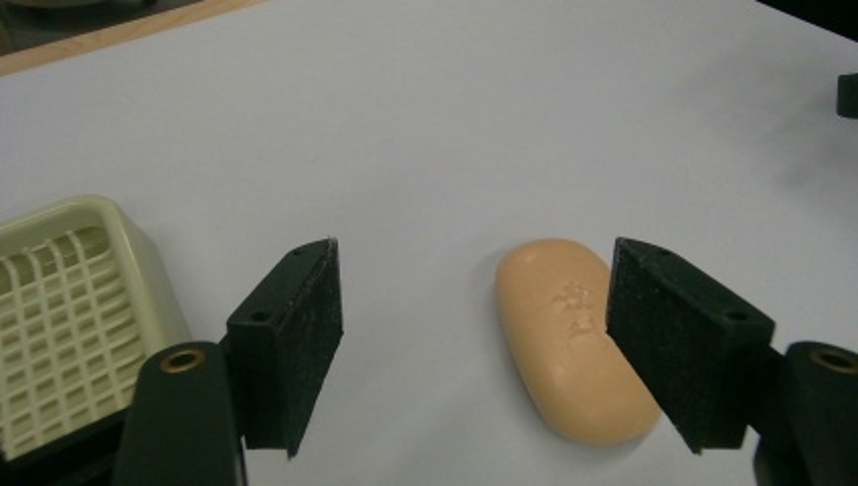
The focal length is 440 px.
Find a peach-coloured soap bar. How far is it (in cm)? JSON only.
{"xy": [597, 406], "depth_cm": 16.1}
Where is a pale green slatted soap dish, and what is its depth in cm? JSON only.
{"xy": [90, 316], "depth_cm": 18.3}
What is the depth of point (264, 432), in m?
0.07
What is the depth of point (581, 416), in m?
0.16
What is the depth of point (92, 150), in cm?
26.3
